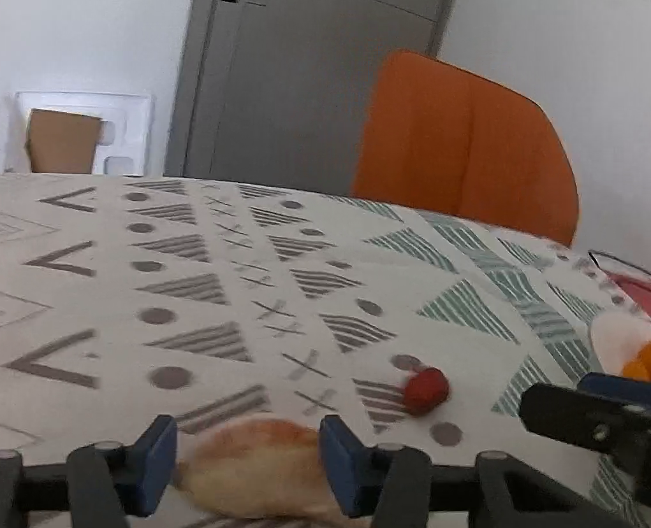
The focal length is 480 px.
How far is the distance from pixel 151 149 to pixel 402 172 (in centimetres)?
109.0

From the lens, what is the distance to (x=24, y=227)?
0.259 metres

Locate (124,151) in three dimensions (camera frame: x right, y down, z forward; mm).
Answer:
(-640, -381, 1417)

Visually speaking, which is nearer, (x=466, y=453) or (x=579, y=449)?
(x=466, y=453)

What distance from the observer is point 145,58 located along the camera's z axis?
1316mm

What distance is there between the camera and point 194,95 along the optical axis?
4.676 ft

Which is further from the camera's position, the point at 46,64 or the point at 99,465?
the point at 46,64

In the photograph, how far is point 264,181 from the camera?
1.651 m

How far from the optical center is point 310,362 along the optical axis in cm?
22.2

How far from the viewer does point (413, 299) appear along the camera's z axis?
0.309 m

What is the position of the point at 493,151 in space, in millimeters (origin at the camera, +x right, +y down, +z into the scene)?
(295, -197, 774)

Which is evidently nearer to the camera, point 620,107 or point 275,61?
point 620,107

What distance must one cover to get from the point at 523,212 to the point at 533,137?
138 mm

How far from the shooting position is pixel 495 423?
0.227 metres

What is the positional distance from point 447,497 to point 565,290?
15.18 inches

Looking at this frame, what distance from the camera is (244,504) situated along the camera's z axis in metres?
0.145

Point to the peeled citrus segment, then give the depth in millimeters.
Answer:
[256, 478], 149 millimeters

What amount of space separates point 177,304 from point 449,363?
0.501 ft
